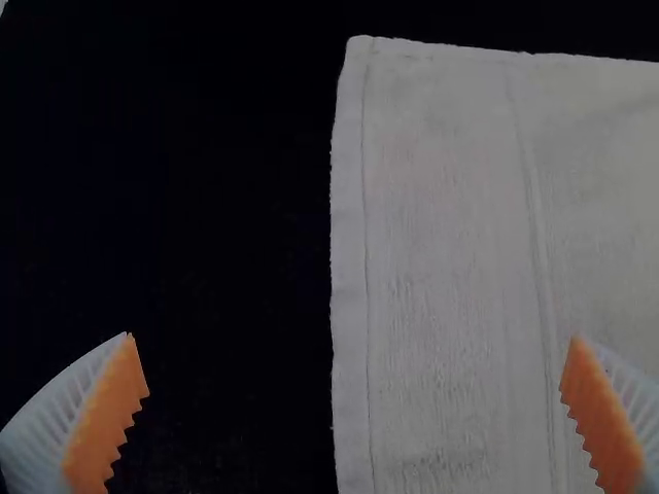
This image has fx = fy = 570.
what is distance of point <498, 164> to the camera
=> Approximately 24.4 cm.
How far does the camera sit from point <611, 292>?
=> Approximately 22.2 cm.
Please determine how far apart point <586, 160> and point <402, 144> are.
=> Approximately 8.8 cm.
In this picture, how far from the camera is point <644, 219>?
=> Approximately 23.4 cm.
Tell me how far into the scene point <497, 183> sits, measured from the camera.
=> Approximately 24.0 cm.
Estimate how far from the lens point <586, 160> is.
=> Approximately 24.6 cm.
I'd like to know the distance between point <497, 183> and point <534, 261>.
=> Approximately 3.9 cm.
